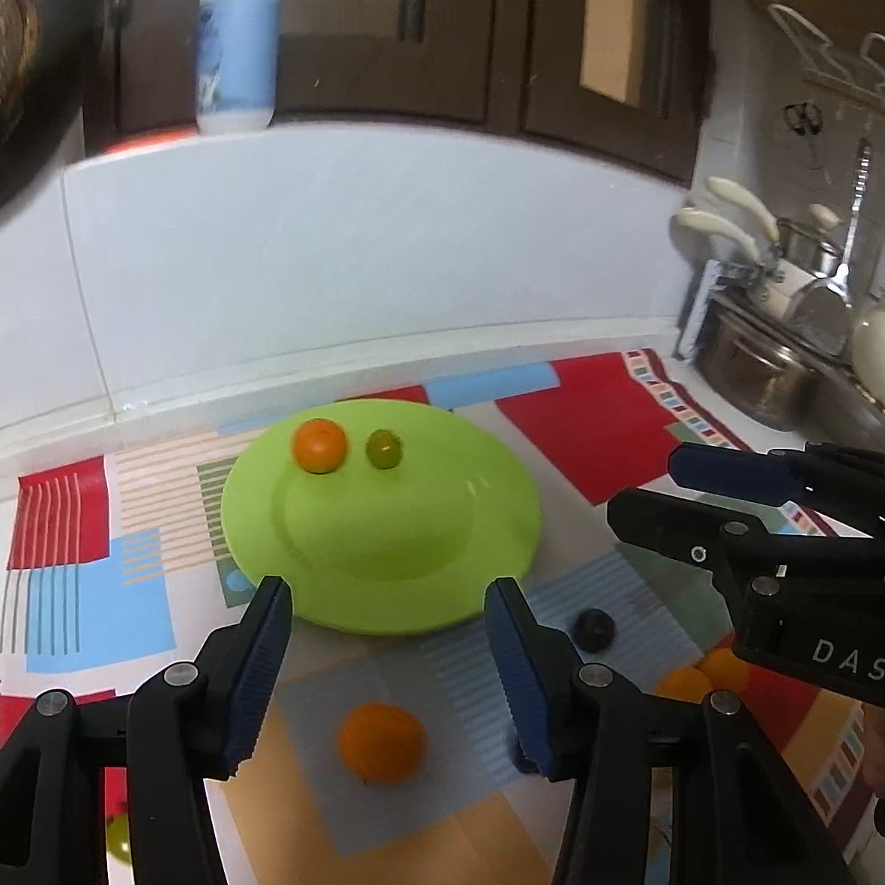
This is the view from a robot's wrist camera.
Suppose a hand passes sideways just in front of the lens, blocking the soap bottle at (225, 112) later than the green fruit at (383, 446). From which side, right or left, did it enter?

Right.

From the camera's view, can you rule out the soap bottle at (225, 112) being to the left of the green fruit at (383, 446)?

No.

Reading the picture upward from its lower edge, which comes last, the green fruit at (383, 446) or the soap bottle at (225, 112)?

The soap bottle.

